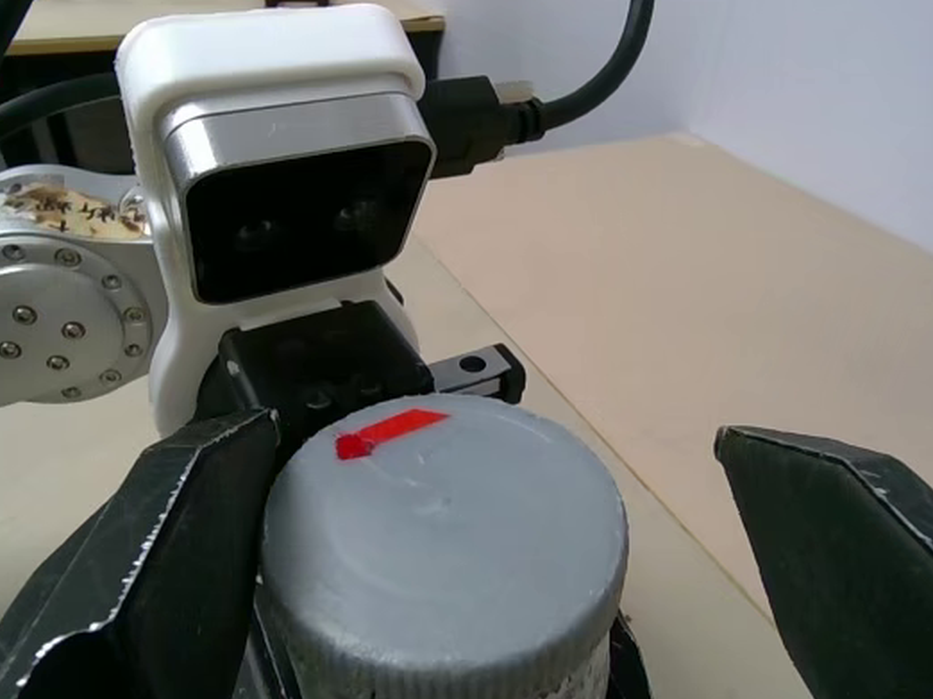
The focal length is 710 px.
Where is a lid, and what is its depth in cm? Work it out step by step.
Pixel: (435, 546)
Endpoints: (262, 538), (620, 597)
Size in the image = √((620 − 262)² + (597 − 538)²) = 363 px
Actual size ≈ 4.4 cm
Depth = focal length × actual size / size in the image = 710 × 4.4 / 363 = 8.6 cm
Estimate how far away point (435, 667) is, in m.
0.071
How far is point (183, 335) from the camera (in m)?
0.134
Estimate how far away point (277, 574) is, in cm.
8.3
